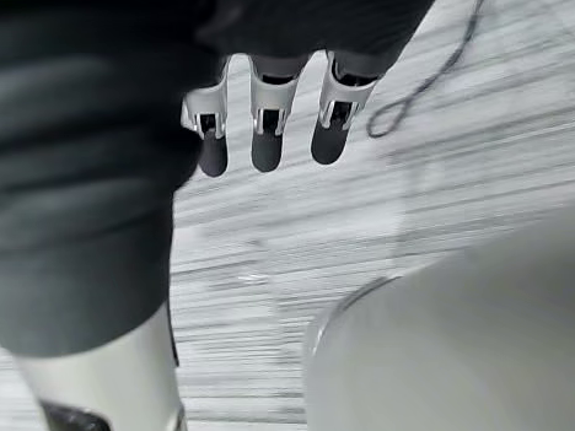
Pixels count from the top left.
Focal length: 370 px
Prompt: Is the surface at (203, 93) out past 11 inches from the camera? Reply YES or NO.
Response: NO.

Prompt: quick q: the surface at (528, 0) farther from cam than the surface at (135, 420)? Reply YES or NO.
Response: YES.

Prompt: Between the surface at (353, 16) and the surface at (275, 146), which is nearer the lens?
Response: surface at (353, 16)

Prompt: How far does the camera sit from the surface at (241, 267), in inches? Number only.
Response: 25.2

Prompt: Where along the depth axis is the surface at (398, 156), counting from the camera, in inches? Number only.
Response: 23.2

